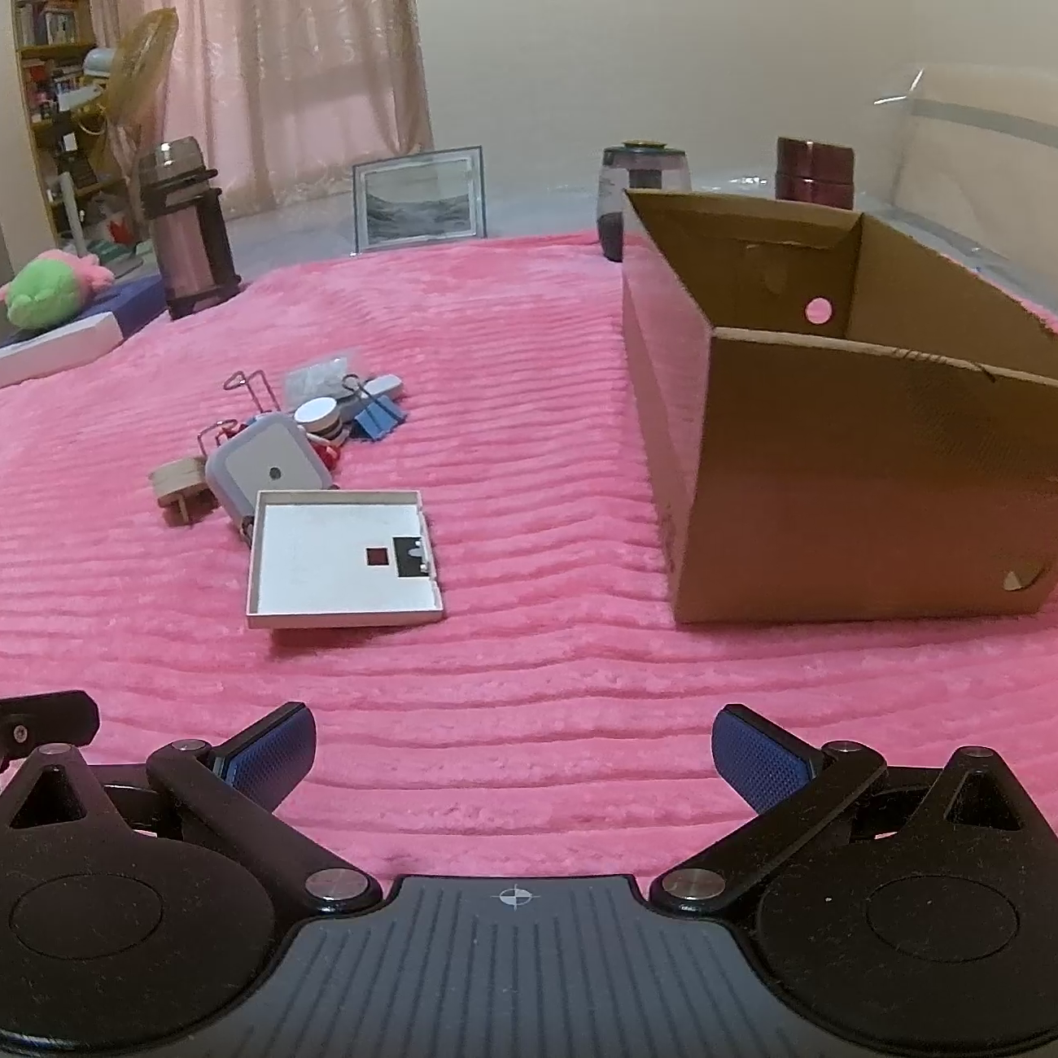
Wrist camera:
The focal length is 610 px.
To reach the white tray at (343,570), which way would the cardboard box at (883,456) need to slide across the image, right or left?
left
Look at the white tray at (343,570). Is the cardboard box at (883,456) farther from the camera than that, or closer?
closer
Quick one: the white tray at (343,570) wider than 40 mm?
Yes.
